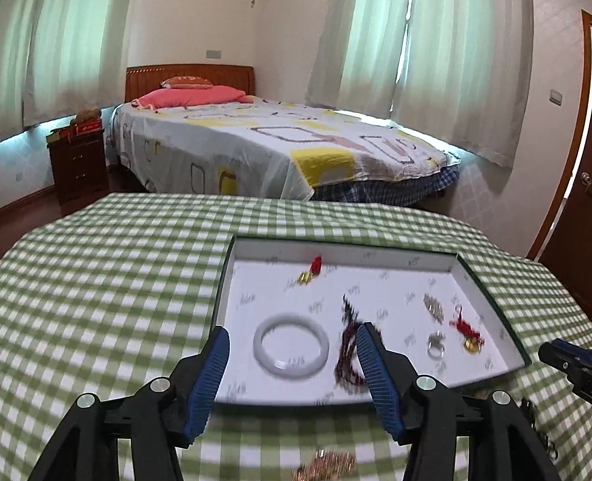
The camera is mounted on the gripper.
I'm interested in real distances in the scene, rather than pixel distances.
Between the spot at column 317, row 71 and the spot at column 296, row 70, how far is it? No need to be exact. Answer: 34 centimetres.
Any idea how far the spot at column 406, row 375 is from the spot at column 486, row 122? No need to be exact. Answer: 179 centimetres.
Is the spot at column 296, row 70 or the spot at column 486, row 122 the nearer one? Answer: The spot at column 486, row 122.
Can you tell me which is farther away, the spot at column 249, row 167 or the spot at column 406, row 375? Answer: The spot at column 249, row 167.
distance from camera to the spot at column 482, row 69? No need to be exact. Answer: 111 centimetres.
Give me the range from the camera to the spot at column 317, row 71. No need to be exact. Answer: 196 centimetres.
